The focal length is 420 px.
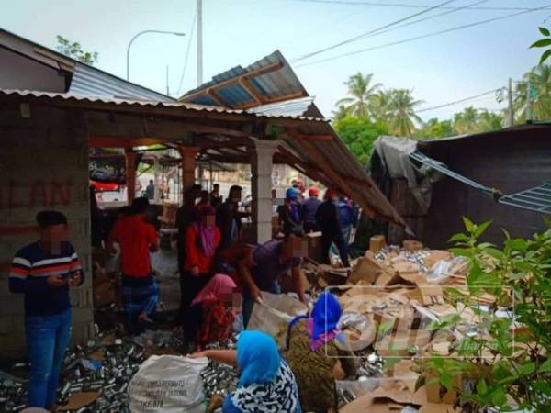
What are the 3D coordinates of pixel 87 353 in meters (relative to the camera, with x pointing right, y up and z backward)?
(-2.03, -1.60, -4.50)

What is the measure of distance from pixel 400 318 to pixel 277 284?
1642 mm

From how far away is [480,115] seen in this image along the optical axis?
137 ft

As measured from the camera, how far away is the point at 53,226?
121 inches

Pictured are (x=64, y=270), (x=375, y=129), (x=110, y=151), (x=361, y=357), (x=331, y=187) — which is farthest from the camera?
(x=375, y=129)

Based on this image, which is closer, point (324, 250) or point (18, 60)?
point (18, 60)

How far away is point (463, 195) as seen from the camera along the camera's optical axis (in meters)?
10.5

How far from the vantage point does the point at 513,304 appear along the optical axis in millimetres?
1320

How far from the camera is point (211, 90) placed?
22.1ft

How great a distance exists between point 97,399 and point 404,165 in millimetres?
9213

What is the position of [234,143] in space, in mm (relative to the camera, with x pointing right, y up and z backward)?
(-732, 1127, -7441)

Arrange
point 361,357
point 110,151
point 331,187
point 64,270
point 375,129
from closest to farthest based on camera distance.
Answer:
point 64,270, point 361,357, point 331,187, point 110,151, point 375,129

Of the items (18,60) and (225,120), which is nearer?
(225,120)

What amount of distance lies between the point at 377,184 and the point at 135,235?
7997 mm

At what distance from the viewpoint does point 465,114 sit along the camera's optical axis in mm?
43344

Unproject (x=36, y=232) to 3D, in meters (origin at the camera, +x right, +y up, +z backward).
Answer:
(-2.57, -0.28, -4.47)

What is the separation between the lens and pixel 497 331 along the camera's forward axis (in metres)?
1.30

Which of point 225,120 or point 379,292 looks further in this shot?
point 379,292

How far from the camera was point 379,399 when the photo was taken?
3273mm

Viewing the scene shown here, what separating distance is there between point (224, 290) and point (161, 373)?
1396 mm

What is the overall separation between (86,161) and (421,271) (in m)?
6.08

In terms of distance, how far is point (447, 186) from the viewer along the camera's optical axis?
1098cm

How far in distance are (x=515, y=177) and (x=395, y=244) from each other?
10.8 ft
